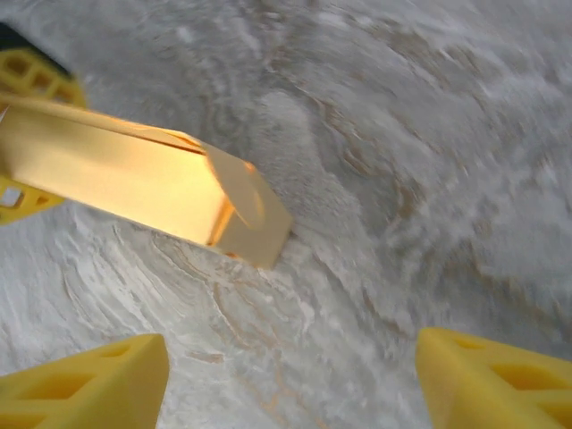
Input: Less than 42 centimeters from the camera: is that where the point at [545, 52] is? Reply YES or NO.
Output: YES
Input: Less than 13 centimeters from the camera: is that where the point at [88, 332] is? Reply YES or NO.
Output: NO
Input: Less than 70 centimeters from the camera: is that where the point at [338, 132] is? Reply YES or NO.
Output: YES
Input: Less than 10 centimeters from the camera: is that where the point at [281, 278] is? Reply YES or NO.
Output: NO
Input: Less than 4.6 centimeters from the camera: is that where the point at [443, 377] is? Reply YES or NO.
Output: NO
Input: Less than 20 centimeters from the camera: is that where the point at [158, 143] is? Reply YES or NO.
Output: YES
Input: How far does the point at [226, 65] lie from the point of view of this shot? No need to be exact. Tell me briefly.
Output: 34 centimeters, roughly.
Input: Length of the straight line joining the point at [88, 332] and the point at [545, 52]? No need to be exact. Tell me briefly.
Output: Roughly 41 centimeters.
